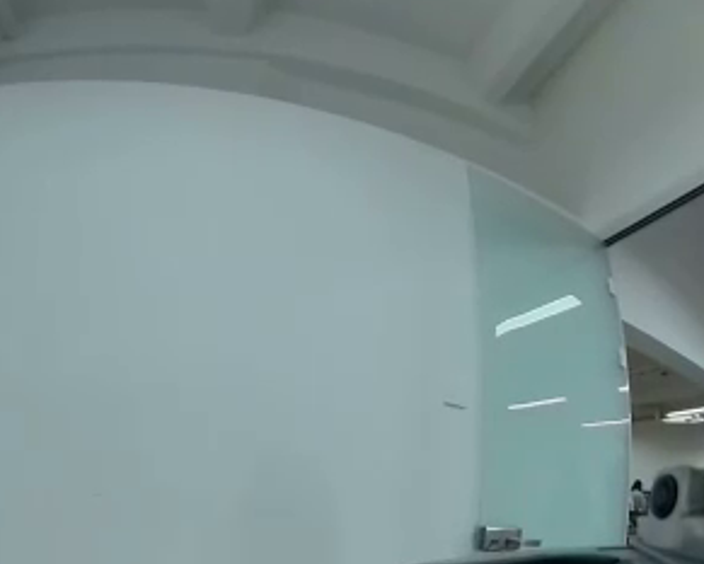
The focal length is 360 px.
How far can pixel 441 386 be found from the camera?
3.962 feet

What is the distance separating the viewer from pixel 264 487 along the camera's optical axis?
0.845 meters

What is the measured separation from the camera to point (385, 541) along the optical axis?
2.983 ft

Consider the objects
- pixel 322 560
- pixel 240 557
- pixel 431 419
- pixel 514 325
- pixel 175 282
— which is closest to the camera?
pixel 240 557

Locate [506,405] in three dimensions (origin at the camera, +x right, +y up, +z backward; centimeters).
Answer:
(56.7, -40.4, -126.1)

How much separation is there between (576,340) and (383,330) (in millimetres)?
915

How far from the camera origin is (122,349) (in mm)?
862

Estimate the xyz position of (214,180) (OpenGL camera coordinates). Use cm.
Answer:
(-44.3, 36.1, -122.2)

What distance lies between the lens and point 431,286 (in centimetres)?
136.6

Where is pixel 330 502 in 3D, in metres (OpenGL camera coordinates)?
(-0.038, -0.604, -0.897)

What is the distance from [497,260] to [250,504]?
1.277 meters

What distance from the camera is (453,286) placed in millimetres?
1409

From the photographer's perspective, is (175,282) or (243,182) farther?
(243,182)

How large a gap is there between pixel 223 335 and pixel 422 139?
132.3 cm

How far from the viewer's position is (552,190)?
7.500 feet

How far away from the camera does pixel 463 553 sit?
99.1 cm

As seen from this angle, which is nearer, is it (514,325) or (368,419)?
(368,419)

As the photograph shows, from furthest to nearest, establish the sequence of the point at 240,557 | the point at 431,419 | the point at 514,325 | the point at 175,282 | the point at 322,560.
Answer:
the point at 514,325 > the point at 431,419 > the point at 175,282 > the point at 322,560 > the point at 240,557

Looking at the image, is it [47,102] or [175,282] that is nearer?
[175,282]

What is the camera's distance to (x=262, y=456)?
88.2 centimetres

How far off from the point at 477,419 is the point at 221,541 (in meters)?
0.930

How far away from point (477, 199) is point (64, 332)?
1.587 meters

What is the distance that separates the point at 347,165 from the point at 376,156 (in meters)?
0.156
